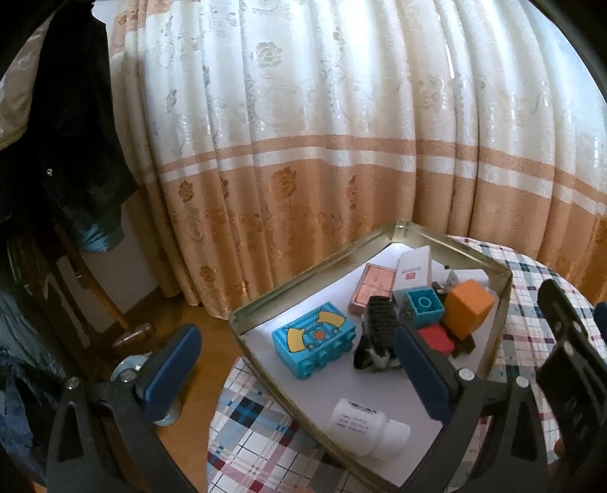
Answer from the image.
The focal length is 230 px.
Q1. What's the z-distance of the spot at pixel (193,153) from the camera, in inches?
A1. Approximately 25.8 in.

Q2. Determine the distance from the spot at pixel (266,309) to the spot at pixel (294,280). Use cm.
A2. 3.9 cm

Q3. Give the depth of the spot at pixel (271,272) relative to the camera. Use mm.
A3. It's 702 mm away.

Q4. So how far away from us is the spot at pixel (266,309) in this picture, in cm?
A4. It's roughly 21.7 cm from the lens.

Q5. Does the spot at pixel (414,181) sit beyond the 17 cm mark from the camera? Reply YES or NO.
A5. YES

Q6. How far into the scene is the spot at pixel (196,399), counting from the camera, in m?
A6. It's roughly 0.726 m from the lens.

